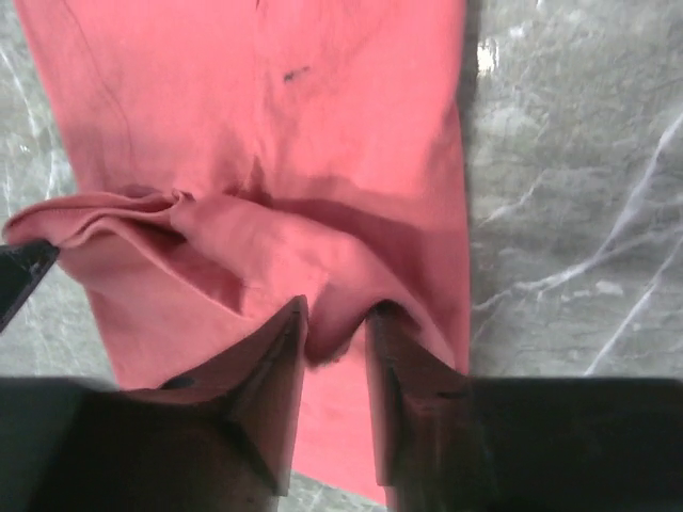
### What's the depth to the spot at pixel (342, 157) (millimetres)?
Around 176mm.

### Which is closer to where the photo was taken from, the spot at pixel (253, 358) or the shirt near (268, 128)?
That would be the spot at pixel (253, 358).

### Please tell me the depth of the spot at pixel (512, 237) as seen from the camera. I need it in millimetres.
The depth is 169mm.

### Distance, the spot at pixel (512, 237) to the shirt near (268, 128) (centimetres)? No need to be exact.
Best guess: 11cm.

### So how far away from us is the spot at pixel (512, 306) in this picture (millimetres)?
It's about 180mm away.

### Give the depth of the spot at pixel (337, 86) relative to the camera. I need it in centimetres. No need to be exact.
Around 17cm.

